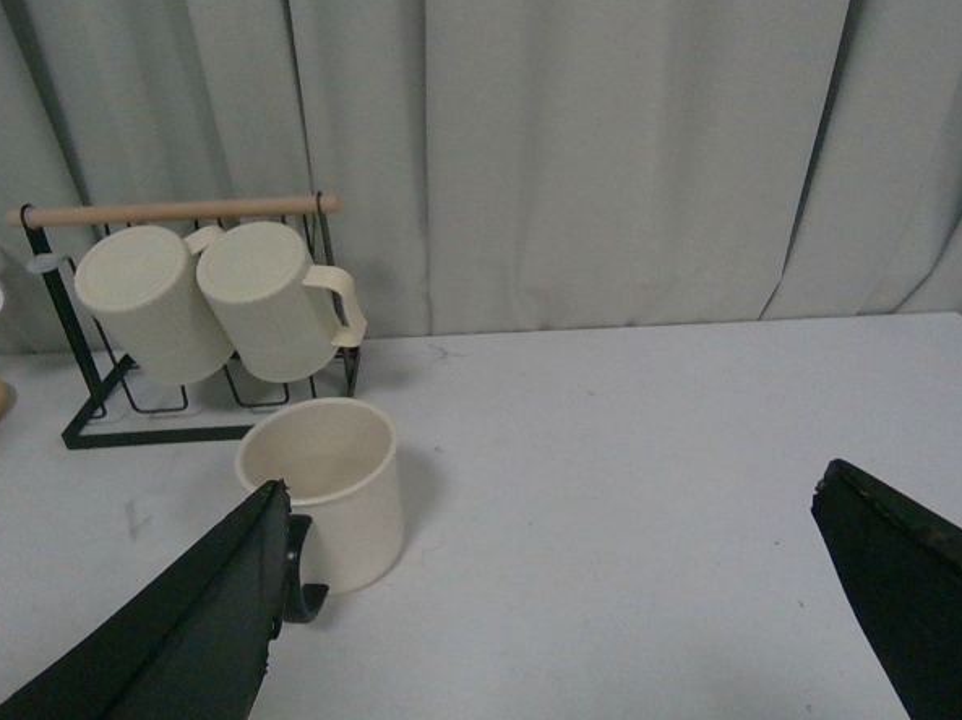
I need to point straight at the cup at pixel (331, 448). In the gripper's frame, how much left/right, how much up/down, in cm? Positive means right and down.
-10.5, 21.2
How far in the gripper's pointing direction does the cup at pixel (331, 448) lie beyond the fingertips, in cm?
26.3
